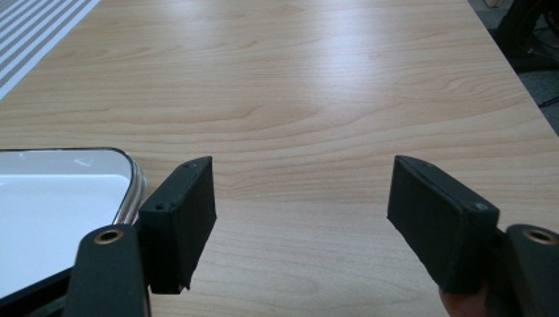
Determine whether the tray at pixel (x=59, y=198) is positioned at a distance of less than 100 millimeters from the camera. Nope.
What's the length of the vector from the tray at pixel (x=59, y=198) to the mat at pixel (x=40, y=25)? Around 321 millimeters.
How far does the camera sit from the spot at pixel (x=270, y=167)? Around 192 millimeters.
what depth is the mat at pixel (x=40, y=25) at Around 372 millimeters.
